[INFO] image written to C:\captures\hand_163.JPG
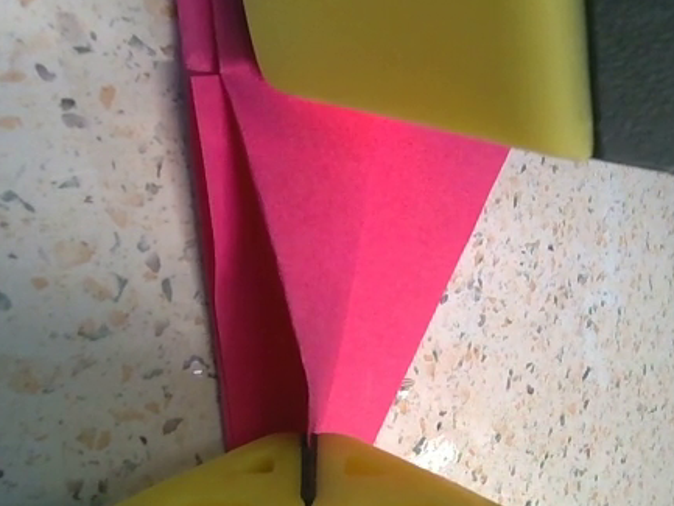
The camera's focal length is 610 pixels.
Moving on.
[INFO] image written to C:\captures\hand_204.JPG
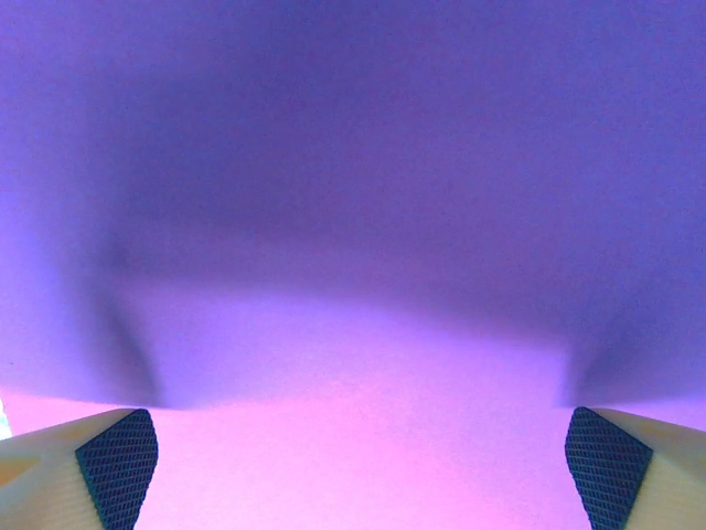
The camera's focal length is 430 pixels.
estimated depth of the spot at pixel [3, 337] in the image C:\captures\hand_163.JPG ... 6.5 centimeters
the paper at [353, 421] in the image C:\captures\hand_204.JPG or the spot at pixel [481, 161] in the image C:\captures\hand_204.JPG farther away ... the paper at [353, 421] in the image C:\captures\hand_204.JPG
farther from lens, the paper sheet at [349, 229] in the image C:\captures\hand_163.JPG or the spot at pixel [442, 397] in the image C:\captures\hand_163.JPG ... the spot at pixel [442, 397] in the image C:\captures\hand_163.JPG
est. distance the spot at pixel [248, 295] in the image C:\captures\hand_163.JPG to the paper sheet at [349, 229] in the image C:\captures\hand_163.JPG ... 2.2 centimeters
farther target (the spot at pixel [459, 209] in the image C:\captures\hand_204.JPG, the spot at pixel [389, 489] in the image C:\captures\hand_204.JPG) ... the spot at pixel [389, 489] in the image C:\captures\hand_204.JPG
